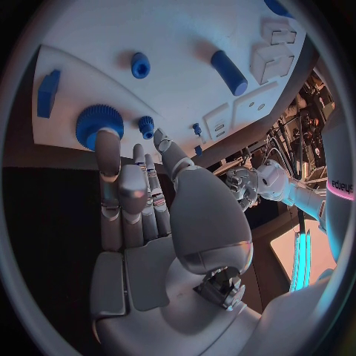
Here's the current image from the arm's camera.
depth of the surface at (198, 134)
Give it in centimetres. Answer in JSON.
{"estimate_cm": 18.4}
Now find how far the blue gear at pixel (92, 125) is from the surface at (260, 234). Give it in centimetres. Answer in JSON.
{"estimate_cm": 316.7}
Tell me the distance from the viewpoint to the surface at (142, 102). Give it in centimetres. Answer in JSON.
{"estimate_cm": 10.2}
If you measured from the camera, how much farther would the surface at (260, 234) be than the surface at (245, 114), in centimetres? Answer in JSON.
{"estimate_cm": 167.7}
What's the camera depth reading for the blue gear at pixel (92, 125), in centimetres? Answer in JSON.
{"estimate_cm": 7.8}
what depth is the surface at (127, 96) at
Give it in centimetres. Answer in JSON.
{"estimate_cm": 8.6}
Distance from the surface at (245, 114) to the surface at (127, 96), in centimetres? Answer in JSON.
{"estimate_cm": 24.8}
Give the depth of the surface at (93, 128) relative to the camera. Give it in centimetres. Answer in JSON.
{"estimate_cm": 8.1}
